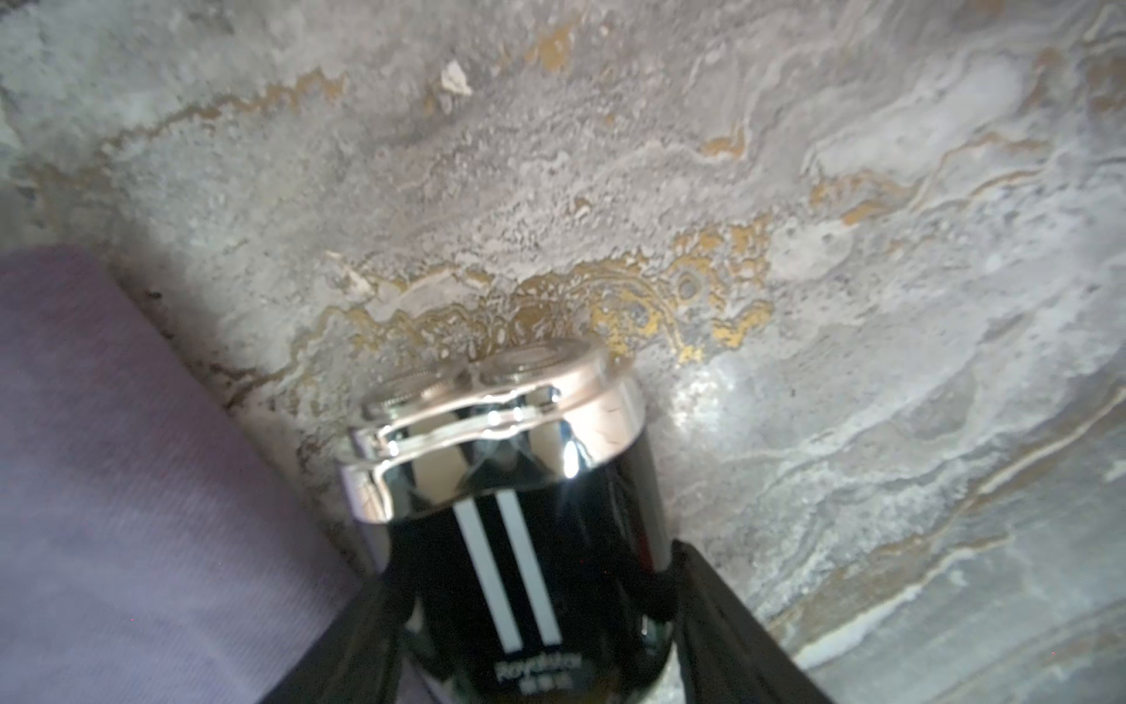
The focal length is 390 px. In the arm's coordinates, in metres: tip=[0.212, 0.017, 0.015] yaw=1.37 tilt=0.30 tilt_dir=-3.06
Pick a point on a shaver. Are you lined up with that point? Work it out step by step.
Shaver: at (533, 590)
Going straight down, the gripper lands at: (530, 569)
Gap right in the picture ≈ 0.002 m
Gap up in the picture ≈ 0.018 m (measured in the arm's xy plane; from this camera angle, the point appears below the landing spot)
Picture right, in the arm's axes = (cos(yaw), sin(yaw)) = (cos(1.37), sin(1.37)) = (0.199, 0.980)
Picture up, in the arm's axes = (-sin(yaw), cos(yaw)) = (-0.980, 0.199)
Move = gap right × picture right + gap up × picture up = 0.002 × (0.199, 0.980) + 0.018 × (-0.980, 0.199) = (-0.017, 0.006) m
Target = tip + move = (0.212, 0.017) + (-0.017, 0.006) = (0.195, 0.023) m
Length of the move = √((-0.017)² + 0.006²) = 0.018 m
Lined up (within 0.02 m)? 0.018 < 0.02, so yes
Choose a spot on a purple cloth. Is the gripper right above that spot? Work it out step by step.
Purple cloth: at (173, 578)
Going straight down, the gripper lands at: (530, 569)
Gap right in the picture ≈ -0.077 m
Gap up in the picture ≈ 0.005 m (measured in the arm's xy plane; from this camera angle, the point appears below the landing spot)
Picture right, in the arm's axes = (cos(yaw), sin(yaw)) = (cos(1.37), sin(1.37)) = (0.199, 0.980)
Picture up, in the arm's axes = (-sin(yaw), cos(yaw)) = (-0.980, 0.199)
Move = gap right × picture right + gap up × picture up = -0.077 × (0.199, 0.980) + 0.005 × (-0.980, 0.199) = (-0.020, -0.074) m
Target = tip + move = (0.212, 0.017) + (-0.020, -0.074) = (0.192, -0.057) m
Length of the move = √((-0.020)² + (-0.074)²) = 0.077 m
Lined up (within 0.02 m)? 0.077 ≥ 0.02, so no
